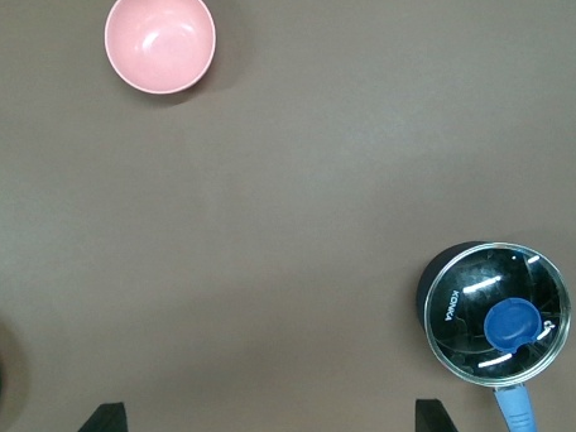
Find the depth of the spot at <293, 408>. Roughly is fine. That's 67 centimeters.
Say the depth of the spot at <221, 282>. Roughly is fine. About 66 centimeters.
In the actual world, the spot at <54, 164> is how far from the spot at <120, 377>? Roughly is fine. Straight line: 31 centimeters.
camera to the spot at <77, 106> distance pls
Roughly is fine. Somewhere near 67 centimeters.
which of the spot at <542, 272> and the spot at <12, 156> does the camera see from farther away I'd go with the spot at <12, 156>.
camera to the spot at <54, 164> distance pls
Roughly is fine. That's 67 centimeters.
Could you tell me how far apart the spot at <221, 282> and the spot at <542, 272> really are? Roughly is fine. Approximately 40 centimeters.
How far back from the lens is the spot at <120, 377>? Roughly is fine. I'd say 68 centimeters.
